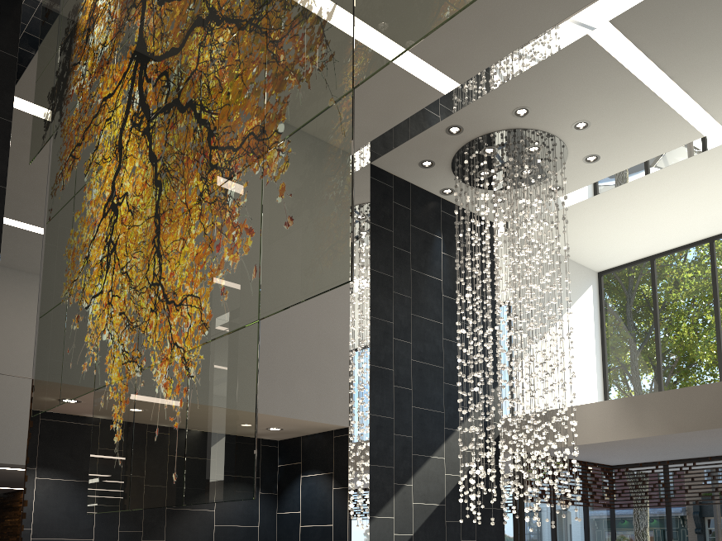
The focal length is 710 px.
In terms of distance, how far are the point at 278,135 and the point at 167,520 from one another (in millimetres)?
5777

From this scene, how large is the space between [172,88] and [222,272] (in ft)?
3.44

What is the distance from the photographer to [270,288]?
2.26m

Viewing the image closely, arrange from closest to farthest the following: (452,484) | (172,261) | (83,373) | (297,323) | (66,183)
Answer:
1. (172,261)
2. (83,373)
3. (66,183)
4. (297,323)
5. (452,484)

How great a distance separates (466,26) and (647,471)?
6.83 meters

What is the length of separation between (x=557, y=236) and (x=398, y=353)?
2148 mm

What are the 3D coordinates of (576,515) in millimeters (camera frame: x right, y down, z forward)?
(3105, 3453, 9739)

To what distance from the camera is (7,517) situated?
16.3ft

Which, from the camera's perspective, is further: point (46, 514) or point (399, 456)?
point (399, 456)

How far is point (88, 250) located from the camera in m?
3.64

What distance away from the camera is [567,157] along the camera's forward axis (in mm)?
8648

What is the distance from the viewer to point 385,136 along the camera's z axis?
828 cm

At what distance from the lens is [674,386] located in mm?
10263

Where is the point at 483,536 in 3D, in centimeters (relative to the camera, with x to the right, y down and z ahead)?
(152, 322, 832)

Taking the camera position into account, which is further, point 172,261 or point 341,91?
point 172,261

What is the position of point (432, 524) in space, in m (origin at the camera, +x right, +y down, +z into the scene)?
(0.83, 2.87, 7.81)

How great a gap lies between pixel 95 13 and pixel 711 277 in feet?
29.5

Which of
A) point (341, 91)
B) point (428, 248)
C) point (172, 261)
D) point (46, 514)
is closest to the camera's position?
point (341, 91)

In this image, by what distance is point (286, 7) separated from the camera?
2.59 meters

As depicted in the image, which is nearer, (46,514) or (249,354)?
(249,354)

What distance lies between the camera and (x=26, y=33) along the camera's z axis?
635 cm

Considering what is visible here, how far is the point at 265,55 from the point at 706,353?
9254mm

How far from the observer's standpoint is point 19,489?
509 cm
